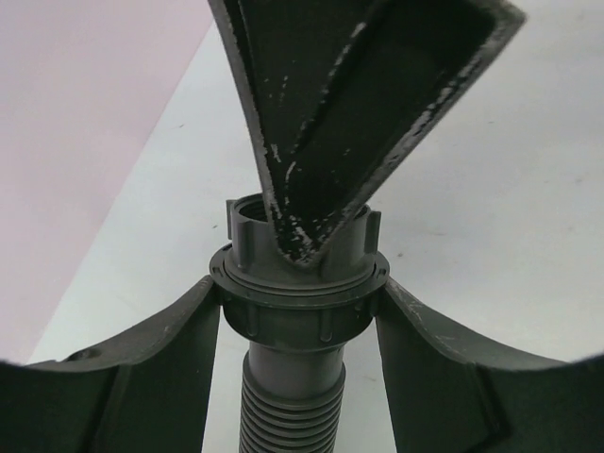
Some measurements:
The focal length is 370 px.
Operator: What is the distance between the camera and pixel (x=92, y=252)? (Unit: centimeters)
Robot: Roughly 53.2cm.
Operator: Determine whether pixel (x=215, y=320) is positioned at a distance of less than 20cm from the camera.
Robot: Yes.
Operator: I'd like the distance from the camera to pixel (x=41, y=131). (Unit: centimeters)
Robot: Roughly 46.5cm.
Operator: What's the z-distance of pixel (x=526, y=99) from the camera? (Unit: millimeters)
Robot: Roughly 321mm.
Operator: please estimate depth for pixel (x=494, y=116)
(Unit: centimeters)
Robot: Roughly 32.8cm.
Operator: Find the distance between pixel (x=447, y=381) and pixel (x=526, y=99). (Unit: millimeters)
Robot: Roughly 331mm.
